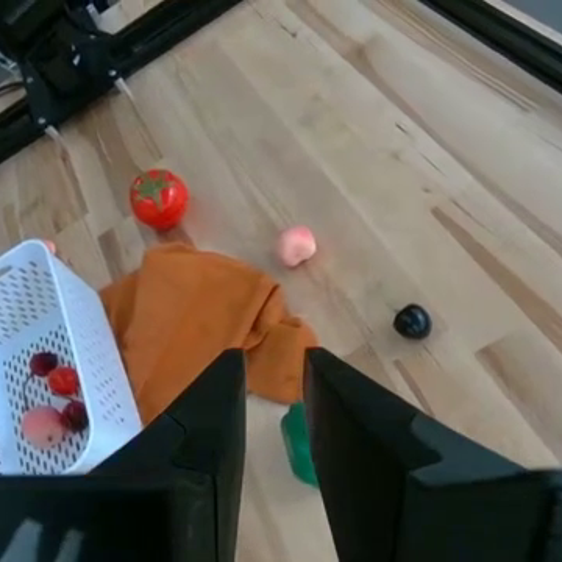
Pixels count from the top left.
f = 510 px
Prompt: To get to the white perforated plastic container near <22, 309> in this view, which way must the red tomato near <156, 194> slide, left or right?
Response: left

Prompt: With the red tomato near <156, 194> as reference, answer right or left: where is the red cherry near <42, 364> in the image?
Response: left

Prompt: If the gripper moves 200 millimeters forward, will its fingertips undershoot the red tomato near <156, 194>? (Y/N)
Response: Y

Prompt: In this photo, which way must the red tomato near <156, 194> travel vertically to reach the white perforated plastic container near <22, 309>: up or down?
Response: down

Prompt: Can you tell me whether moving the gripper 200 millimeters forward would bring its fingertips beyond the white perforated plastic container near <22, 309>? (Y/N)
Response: N

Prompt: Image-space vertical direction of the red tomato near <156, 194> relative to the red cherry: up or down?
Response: up

